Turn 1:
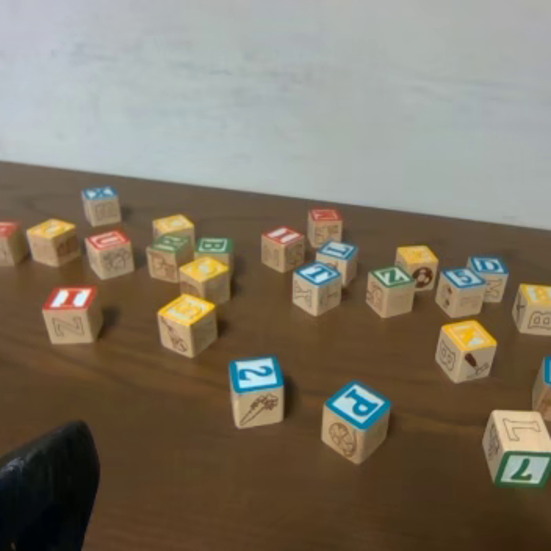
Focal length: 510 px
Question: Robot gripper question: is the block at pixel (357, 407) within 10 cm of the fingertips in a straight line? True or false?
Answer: False

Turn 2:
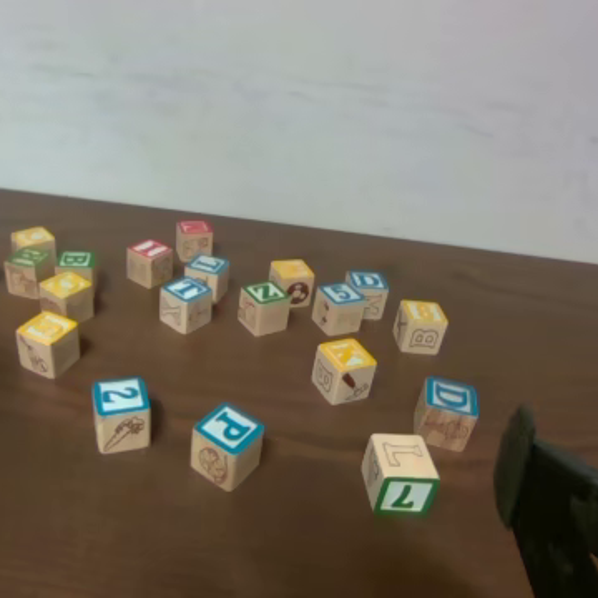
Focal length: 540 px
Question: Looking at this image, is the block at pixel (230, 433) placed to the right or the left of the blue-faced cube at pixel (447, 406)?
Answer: left

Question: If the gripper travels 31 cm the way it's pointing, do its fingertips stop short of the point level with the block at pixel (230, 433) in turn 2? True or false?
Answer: False

